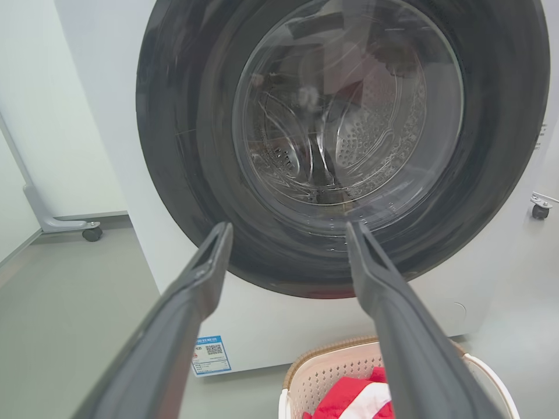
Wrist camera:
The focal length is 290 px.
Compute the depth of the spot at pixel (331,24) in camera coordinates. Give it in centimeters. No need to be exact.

About 31cm.

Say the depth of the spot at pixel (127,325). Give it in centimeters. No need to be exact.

67cm from the camera.

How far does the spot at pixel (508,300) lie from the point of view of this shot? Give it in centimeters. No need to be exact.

It's about 69cm away.

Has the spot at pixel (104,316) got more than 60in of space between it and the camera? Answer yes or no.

no

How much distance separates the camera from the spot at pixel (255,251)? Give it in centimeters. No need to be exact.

The camera is 39cm from the spot at pixel (255,251).

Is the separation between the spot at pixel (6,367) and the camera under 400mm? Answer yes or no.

no

